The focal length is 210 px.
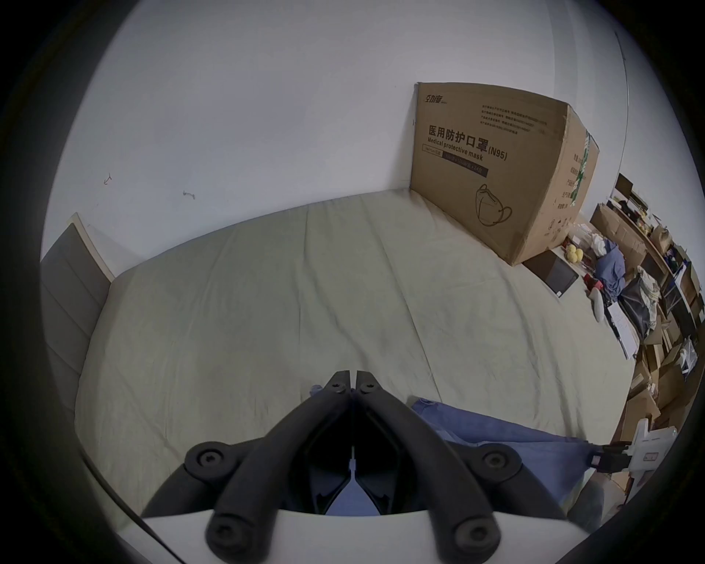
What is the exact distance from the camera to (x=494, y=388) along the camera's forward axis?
0.911 ft

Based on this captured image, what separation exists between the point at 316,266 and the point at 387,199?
0.464 metres

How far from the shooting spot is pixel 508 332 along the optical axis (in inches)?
13.85

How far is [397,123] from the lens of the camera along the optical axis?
0.661 metres

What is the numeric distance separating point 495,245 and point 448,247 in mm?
168

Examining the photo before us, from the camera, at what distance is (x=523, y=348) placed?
1.055 ft

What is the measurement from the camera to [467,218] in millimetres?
624

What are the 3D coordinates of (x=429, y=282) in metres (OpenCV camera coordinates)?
(0.175, -0.001, 0.457)

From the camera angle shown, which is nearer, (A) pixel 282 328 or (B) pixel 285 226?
(A) pixel 282 328

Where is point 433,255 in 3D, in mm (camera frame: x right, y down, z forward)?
(214, -74, 526)

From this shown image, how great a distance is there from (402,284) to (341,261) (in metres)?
0.160

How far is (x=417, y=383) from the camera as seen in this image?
11.85 inches

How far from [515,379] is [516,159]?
1.739 feet

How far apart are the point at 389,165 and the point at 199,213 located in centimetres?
78.4

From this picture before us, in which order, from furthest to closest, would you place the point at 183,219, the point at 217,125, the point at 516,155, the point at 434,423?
the point at 183,219 → the point at 217,125 → the point at 516,155 → the point at 434,423

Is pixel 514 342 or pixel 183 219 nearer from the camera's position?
pixel 514 342

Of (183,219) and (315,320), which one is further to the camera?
(183,219)

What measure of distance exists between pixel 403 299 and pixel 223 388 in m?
0.388

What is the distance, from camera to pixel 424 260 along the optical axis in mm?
512

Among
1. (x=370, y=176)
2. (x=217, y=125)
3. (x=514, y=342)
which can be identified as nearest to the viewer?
(x=514, y=342)

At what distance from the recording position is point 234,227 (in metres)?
0.669

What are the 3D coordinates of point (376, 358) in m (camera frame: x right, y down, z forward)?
(0.040, 0.128, 0.336)

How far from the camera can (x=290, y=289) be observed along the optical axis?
44.9cm
